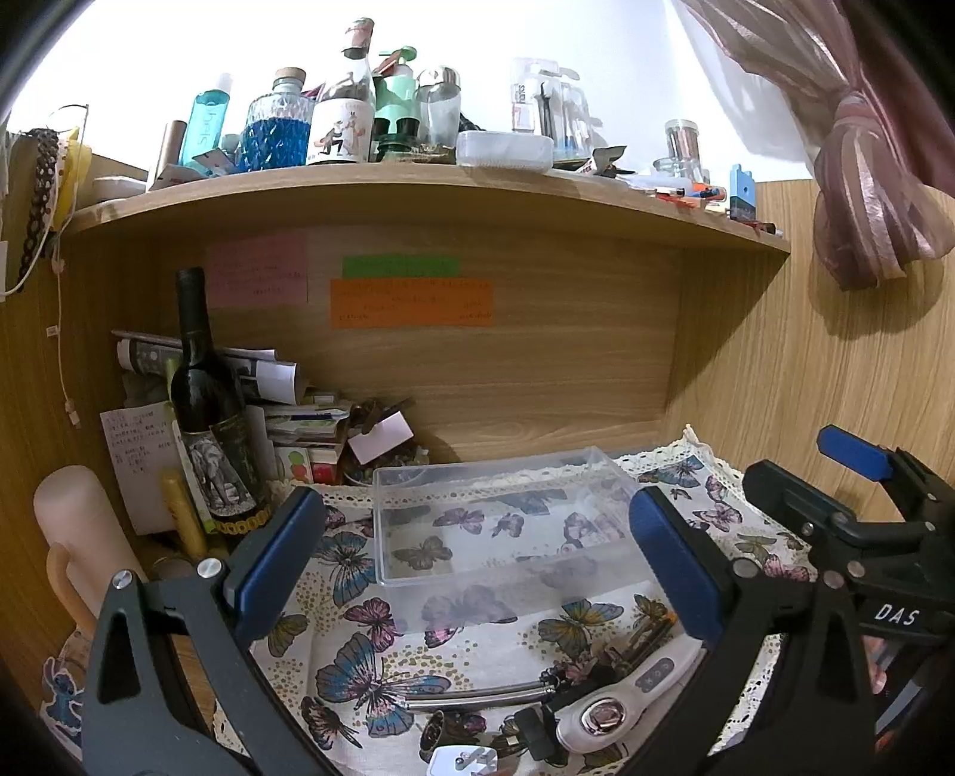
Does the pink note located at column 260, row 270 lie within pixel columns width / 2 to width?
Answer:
no
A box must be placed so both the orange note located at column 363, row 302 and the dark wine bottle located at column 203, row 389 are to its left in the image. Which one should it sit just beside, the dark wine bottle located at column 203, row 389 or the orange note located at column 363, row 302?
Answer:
the orange note
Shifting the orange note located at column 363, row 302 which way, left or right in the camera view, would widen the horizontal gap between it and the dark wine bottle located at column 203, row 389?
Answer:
right
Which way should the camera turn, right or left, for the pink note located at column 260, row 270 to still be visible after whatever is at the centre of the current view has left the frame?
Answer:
left
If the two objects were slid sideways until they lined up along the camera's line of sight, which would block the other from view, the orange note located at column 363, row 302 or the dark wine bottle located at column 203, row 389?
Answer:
the dark wine bottle
